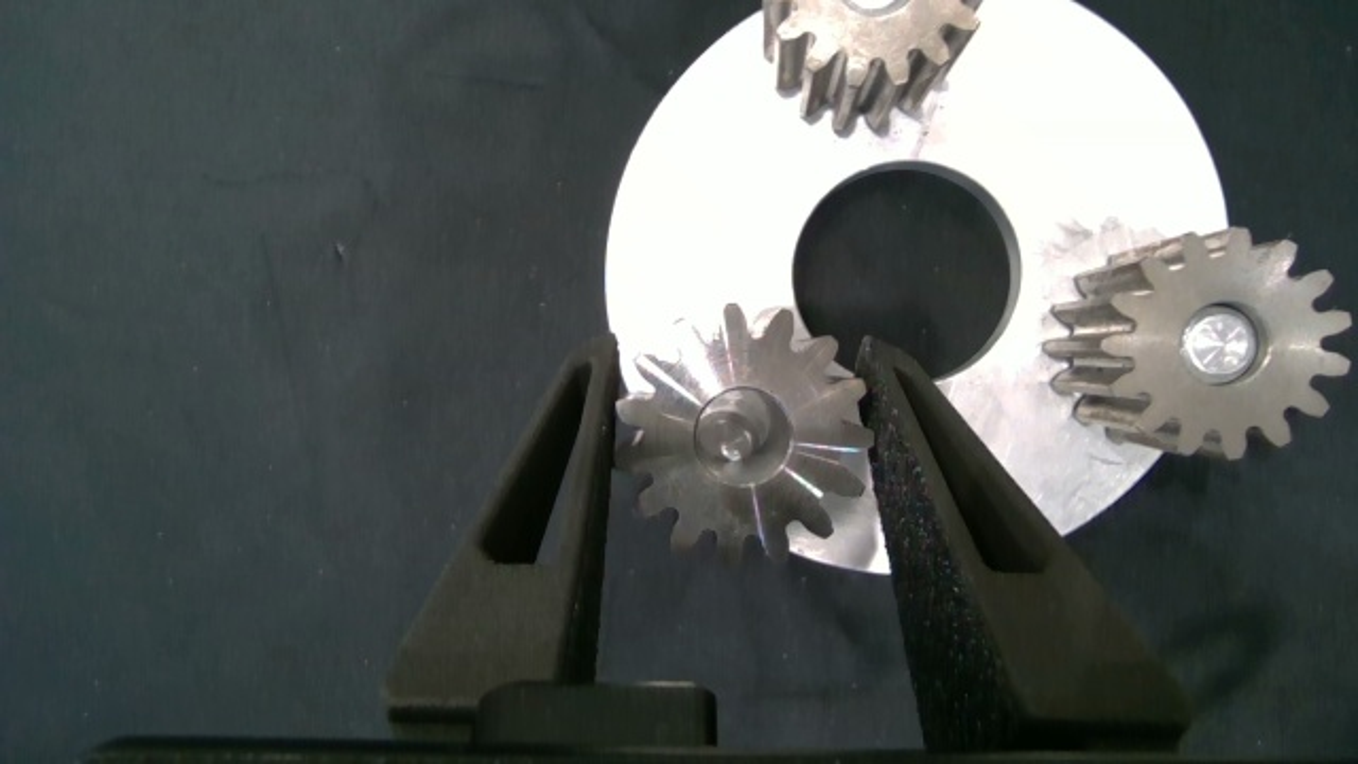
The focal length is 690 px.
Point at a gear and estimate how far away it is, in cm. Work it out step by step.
Pixel: (1195, 353)
Endpoints: (1192, 453), (1202, 239)
Span in pixels = √((1202 − 1192)² + (453 − 239)²) = 214 px
True span ≈ 4.0 cm
Distance from the camera = focal length × true span / span in pixels = 690 × 4.0 / 214 = 12.9 cm
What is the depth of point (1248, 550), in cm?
15.9
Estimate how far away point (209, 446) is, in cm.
18.2
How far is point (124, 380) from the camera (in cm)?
18.4
